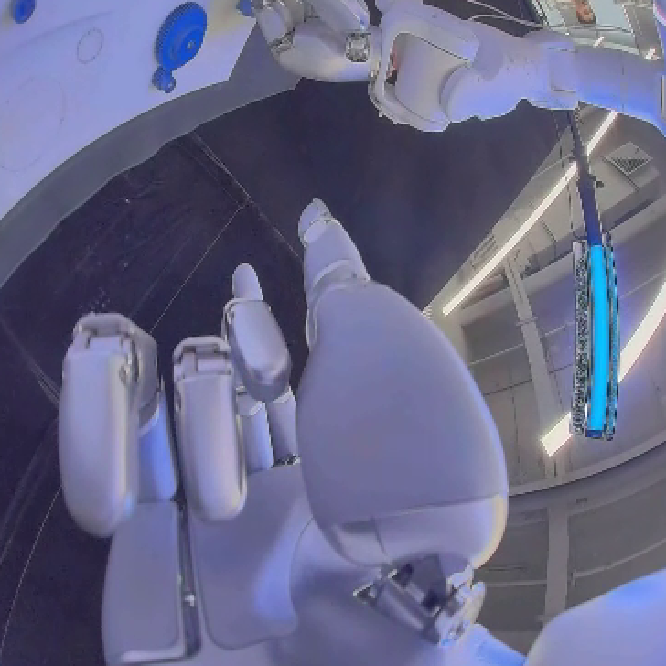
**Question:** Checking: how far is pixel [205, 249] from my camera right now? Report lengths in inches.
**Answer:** about 28.8 in

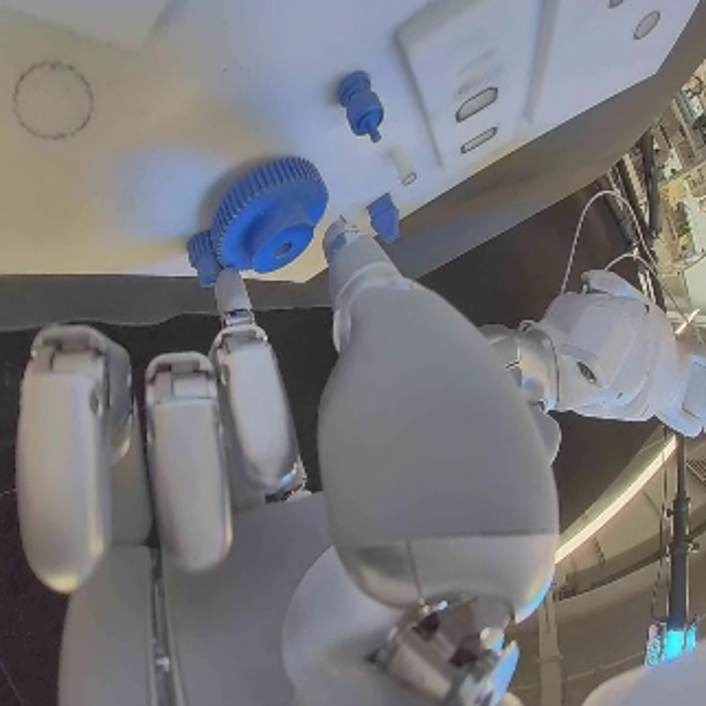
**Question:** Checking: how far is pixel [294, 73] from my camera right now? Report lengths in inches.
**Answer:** about 3.1 in

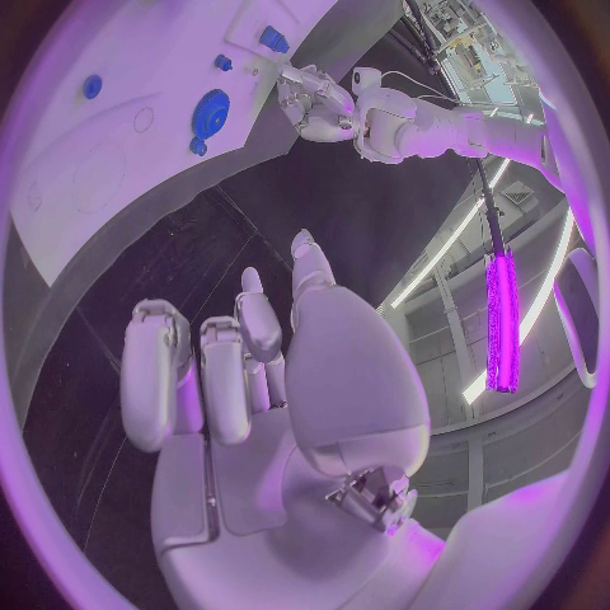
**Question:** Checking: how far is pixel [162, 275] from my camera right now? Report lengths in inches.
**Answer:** about 21.9 in

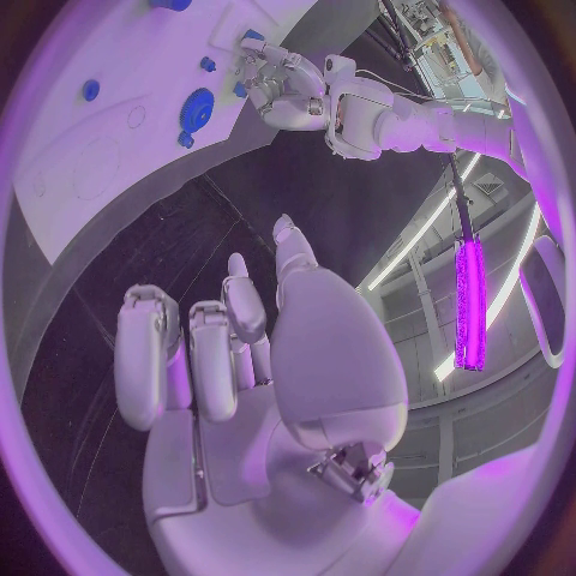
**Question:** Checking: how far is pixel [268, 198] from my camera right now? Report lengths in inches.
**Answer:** about 37.3 in

